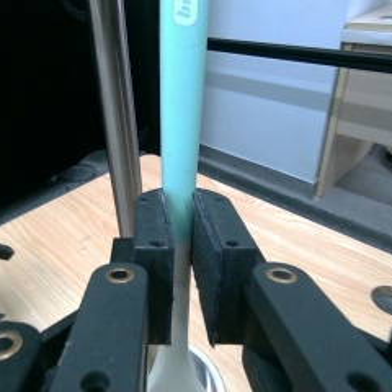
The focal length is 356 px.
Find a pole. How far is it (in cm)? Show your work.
Pixel: (118, 106)
Edges: (105, 119), (135, 116)
Apparent size = sqrt((135 - 105)^2 + (119 - 116)^2) = 30 px
Actual size: about 1.6 cm
Distance = focal length * actual size / apparent size = 356 * 1.6 / 30 = 19.0 cm
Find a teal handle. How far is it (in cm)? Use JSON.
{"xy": [182, 106], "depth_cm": 8.7}
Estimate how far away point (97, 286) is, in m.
0.065
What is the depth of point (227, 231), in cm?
8.2
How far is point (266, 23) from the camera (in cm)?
141.8
